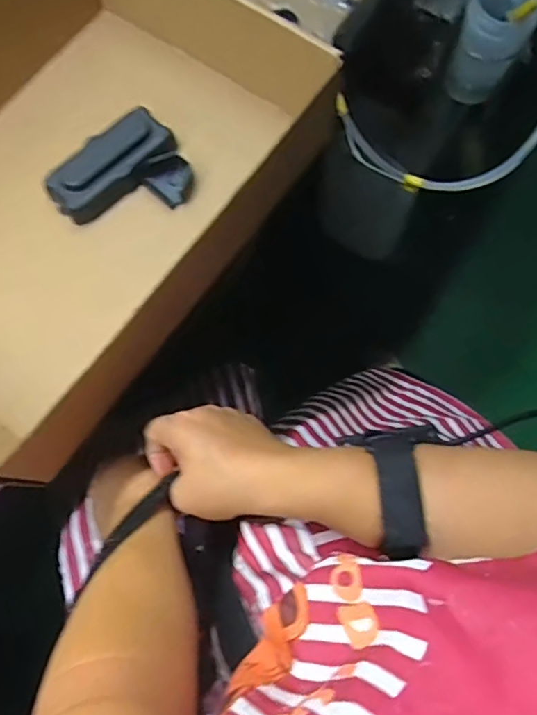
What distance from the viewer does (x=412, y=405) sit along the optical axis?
595 millimetres

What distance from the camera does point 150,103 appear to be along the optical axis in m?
0.461

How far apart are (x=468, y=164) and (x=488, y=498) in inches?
27.42

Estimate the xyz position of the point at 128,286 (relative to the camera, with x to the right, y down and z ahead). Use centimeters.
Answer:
(-12.0, -6.1, 46.0)

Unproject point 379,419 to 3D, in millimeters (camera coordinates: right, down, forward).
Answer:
(118, 66, 569)

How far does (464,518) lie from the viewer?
0.278 metres

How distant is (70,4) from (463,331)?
0.962 metres

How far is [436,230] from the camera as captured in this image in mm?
1124

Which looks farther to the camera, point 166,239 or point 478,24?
point 478,24

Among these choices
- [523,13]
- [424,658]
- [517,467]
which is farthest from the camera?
[523,13]

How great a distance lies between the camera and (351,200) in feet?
3.759

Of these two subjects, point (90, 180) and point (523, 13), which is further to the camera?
point (523, 13)

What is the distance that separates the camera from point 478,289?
1144 mm

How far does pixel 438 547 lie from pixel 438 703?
4.47 inches

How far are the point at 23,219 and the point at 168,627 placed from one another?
1.166 feet

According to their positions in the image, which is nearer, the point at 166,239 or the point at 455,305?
the point at 166,239

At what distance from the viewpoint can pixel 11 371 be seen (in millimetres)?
460

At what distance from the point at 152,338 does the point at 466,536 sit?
0.232 metres

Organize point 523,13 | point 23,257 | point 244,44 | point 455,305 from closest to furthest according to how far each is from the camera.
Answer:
point 244,44
point 23,257
point 523,13
point 455,305

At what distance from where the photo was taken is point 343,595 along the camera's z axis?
0.767ft

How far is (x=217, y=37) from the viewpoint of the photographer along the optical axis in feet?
1.418

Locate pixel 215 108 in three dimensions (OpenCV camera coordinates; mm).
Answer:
(-45, -211, 453)

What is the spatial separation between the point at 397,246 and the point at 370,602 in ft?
3.377
